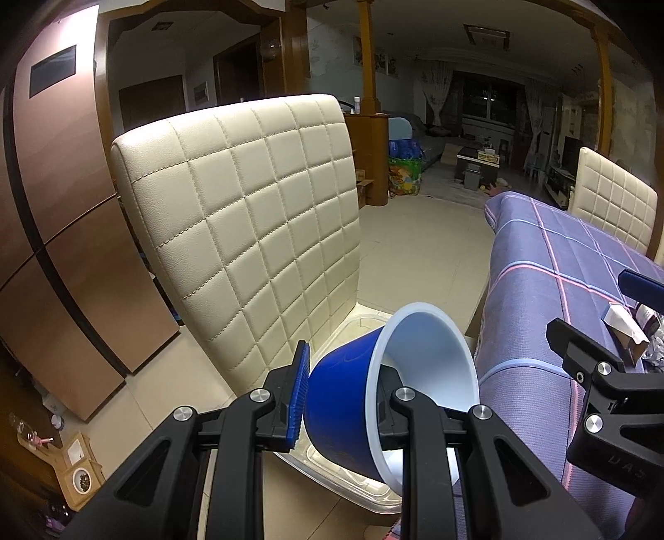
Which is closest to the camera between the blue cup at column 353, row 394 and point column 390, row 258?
The blue cup at column 353, row 394.
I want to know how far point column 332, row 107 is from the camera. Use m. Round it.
0.4m.
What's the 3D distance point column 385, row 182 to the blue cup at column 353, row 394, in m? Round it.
2.4m.
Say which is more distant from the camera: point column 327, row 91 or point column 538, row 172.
Point column 538, row 172.
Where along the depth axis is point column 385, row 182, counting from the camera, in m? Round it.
2.2m.
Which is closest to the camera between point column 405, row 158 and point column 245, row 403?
Point column 245, row 403.
